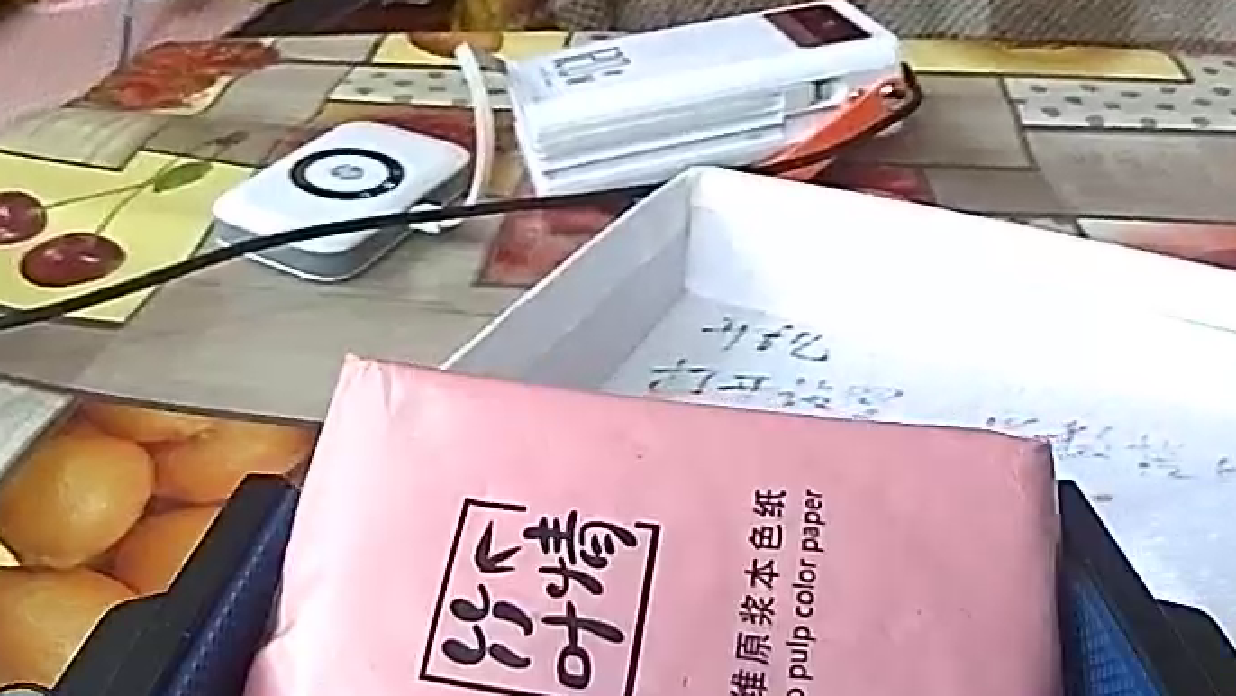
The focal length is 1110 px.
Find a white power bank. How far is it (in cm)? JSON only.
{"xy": [692, 100], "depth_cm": 40.7}
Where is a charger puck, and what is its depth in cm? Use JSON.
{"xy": [350, 181], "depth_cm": 38.3}
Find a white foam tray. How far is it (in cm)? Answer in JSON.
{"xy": [1035, 289], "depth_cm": 29.8}
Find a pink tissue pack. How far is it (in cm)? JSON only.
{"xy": [656, 650], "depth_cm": 8.7}
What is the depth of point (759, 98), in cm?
41.1
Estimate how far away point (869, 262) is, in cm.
31.6
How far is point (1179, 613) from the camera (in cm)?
8.7
